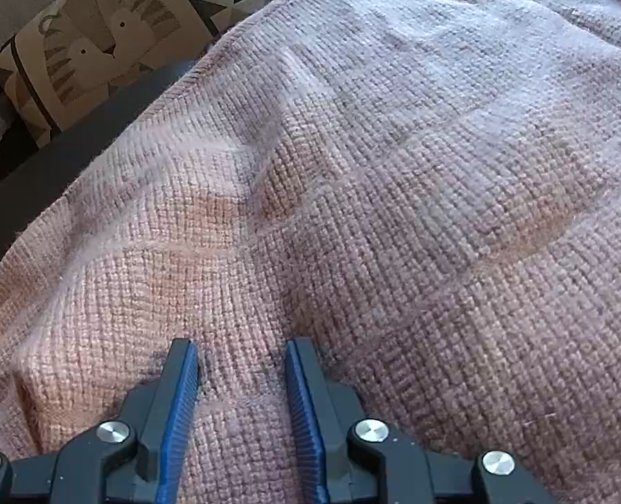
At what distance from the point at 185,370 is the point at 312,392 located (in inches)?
1.39

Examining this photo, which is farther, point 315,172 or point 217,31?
point 217,31

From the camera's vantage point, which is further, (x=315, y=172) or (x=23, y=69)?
(x=23, y=69)

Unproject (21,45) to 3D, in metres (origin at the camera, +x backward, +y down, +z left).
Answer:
(-0.571, -0.381, 0.514)

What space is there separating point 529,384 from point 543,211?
0.051 m

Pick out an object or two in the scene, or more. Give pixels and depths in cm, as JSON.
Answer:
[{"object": "shared pink sweater", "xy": [423, 170], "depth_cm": 13.5}]

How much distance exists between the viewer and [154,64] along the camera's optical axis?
614 millimetres

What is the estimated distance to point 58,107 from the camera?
618 millimetres

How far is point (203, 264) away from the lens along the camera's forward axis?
148 millimetres

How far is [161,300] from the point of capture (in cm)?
13.4

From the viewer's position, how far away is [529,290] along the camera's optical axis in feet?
0.328

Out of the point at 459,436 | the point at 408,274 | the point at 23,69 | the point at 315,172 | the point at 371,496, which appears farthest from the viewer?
the point at 23,69

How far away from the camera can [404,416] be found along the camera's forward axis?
0.099 m

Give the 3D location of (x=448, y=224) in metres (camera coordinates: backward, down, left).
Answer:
(-0.118, -0.008, -0.040)

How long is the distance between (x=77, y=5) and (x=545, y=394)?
79.7cm

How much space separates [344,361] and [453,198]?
0.189 feet

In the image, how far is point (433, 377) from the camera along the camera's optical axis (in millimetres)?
99

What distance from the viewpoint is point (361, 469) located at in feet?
0.251
